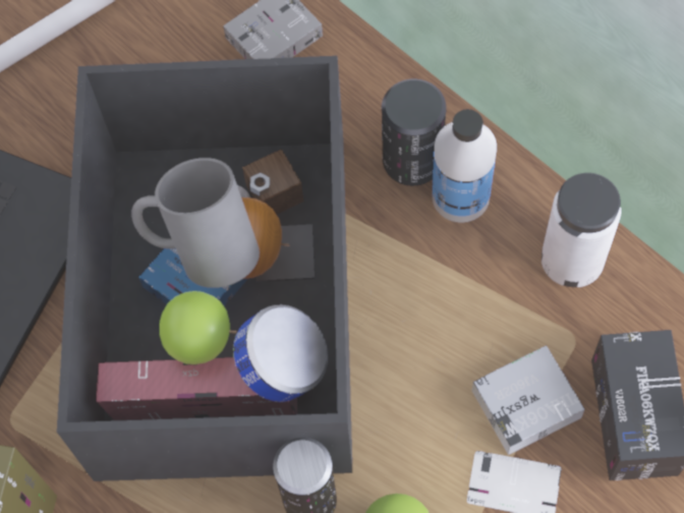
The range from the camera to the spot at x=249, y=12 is 1.60 metres.
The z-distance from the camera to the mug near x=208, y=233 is 1.30 metres.
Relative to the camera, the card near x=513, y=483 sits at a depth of 1.40 metres.
